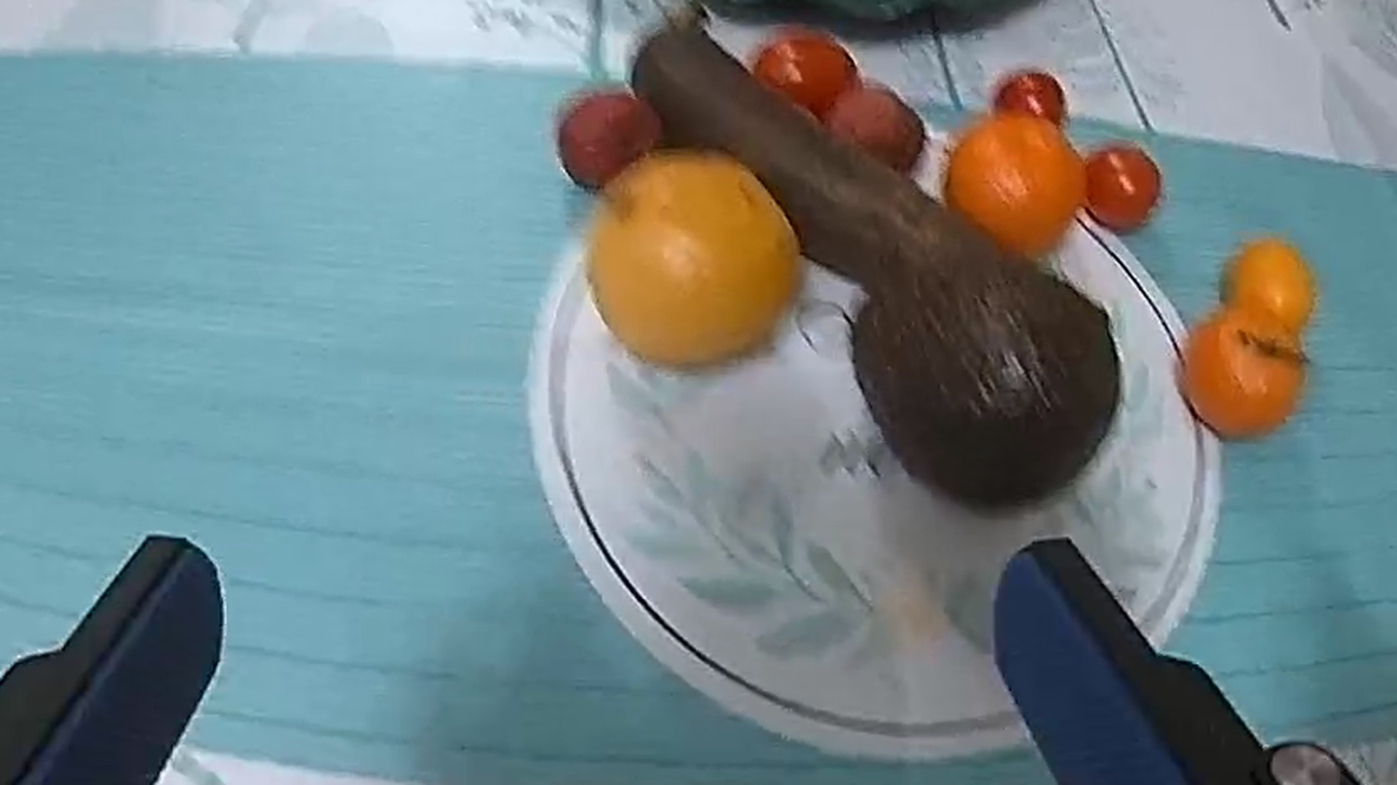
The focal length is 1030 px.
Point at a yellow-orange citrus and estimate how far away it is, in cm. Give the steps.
Pixel: (693, 259)
Edges: (625, 169), (753, 354)
Size in pixels = sqrt((753 - 625)^2 + (354 - 169)^2) = 225 px
Real size ≈ 5.6 cm
Depth = focal length * real size / size in pixels = 1030 * 5.6 / 225 = 25.6 cm
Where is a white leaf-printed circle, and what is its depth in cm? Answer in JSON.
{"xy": [770, 613], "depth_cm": 23.6}
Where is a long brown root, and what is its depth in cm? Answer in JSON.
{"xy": [805, 158], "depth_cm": 28.2}
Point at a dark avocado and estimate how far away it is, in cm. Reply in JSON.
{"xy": [988, 386], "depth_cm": 22.2}
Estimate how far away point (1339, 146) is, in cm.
34.9
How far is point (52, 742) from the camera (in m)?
0.071
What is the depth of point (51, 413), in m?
0.257
